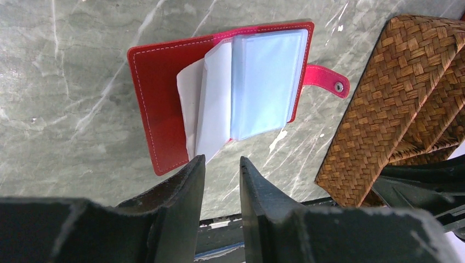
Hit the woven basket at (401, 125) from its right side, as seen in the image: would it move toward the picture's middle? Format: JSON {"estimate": "yes"}
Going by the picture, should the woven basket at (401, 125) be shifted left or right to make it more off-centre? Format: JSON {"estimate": "right"}
